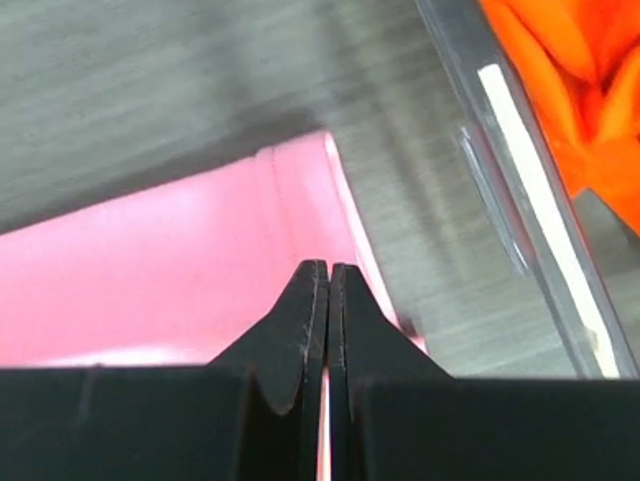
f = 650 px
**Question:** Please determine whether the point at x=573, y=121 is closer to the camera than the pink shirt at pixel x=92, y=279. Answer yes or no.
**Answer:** Yes.

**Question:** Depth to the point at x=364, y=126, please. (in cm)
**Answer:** Around 22.5 cm.

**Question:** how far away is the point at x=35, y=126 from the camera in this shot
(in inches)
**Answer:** About 9.0 in.

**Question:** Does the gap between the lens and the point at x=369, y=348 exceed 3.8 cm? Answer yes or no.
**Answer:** Yes.

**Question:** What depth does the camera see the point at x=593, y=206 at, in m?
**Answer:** It's roughly 0.229 m from the lens.

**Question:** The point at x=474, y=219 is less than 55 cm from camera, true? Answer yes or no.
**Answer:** Yes.

